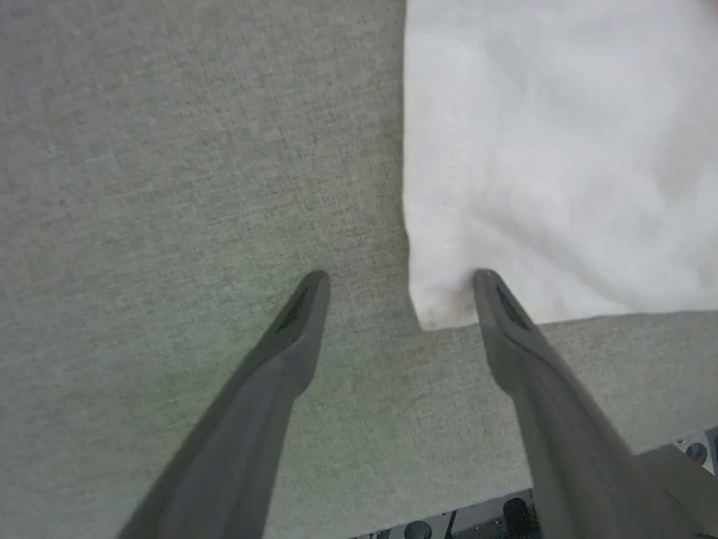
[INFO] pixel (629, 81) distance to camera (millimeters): 84
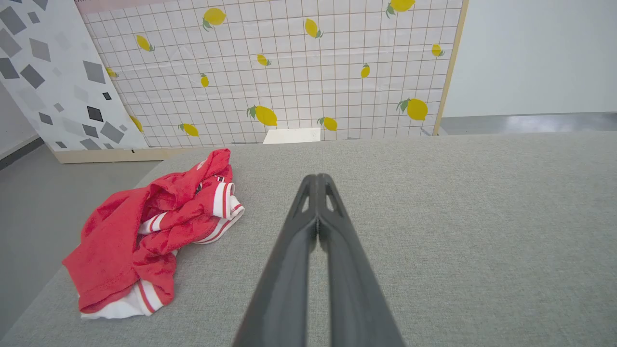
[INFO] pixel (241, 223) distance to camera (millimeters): 289
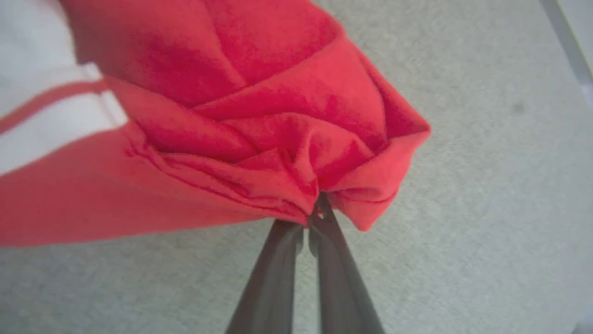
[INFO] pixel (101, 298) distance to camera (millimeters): 99
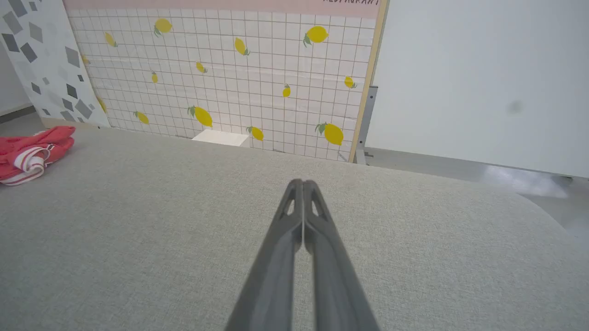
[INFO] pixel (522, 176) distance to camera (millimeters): 1069
